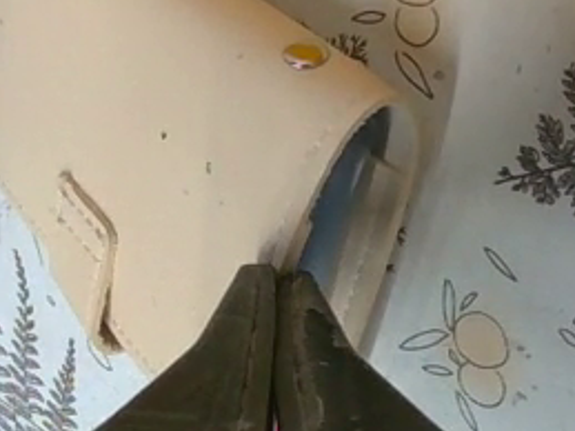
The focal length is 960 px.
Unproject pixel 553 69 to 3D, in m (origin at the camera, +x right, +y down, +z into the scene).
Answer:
(0.039, -0.021, 0.138)

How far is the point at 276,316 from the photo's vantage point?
0.400ft

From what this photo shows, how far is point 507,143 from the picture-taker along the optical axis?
5.75 inches

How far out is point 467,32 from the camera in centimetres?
14.6

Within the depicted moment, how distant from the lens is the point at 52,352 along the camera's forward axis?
0.243m

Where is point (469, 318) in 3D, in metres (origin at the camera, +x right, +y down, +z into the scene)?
(0.030, 0.017, 0.158)

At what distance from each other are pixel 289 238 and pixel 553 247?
1.57 inches

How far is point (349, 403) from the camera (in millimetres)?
91

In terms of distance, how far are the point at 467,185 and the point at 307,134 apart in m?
0.029

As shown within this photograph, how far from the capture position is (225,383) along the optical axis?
0.097m

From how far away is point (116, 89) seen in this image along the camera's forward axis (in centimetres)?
17.3

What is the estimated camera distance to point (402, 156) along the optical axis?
15.2 centimetres

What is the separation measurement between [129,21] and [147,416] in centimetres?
9.7

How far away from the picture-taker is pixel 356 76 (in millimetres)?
142

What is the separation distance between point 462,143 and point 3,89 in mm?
106

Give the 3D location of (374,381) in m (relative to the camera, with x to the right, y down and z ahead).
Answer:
(0.009, 0.017, 0.098)

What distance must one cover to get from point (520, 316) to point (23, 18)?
0.115 metres
